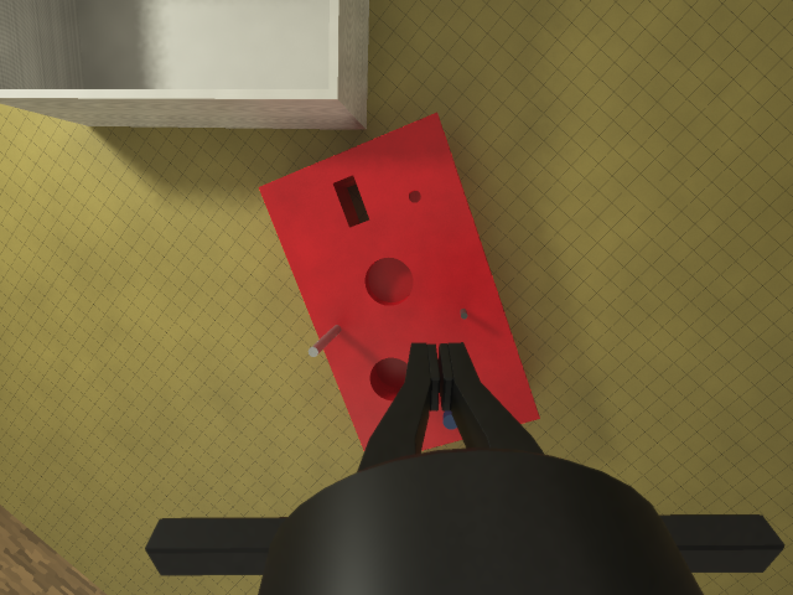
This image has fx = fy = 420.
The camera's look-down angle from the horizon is 77 deg.
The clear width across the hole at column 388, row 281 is 3.2 cm.
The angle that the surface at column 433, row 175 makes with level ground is 0 deg.
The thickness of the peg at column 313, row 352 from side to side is 0.6 cm.
